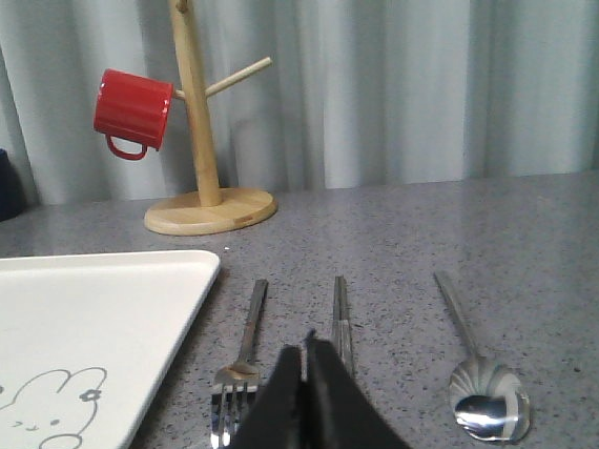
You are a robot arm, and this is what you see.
[INFO] TCP-closest the white plate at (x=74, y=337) or the fork at (x=236, y=381): fork
[INFO] Image-frame vertical shift to point the gripper at the spoon: down
[INFO] the spoon along-axis offset from the jaw tips (cm): 11.1
[INFO] L/R offset from the fingertips to the spoon (cm; positive means right): 8.8
